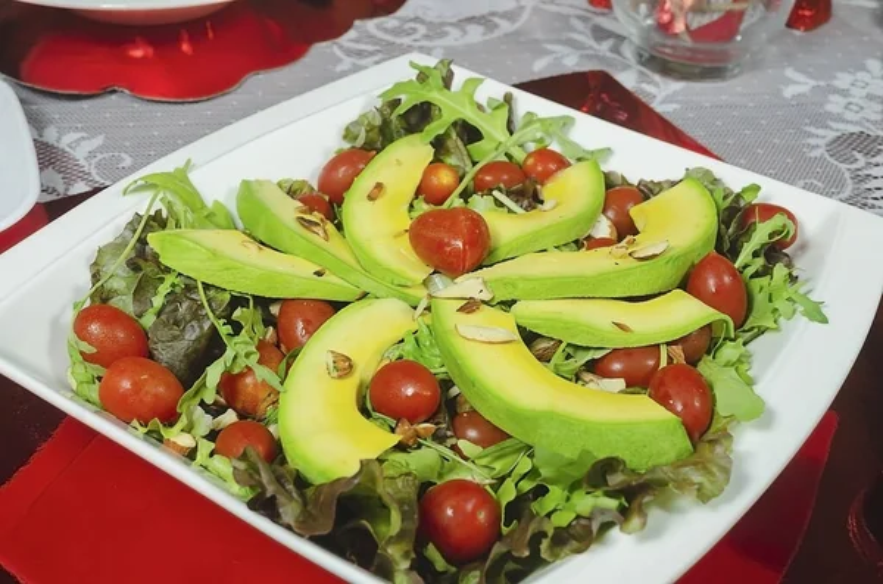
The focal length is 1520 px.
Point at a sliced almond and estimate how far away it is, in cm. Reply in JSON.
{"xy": [486, 334], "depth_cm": 48.0}
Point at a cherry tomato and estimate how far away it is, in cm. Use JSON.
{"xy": [459, 520], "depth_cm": 43.9}
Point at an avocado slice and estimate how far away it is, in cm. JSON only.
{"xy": [549, 396], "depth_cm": 45.7}
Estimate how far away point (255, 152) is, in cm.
59.7
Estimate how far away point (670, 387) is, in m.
0.47
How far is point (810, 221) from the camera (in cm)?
57.3
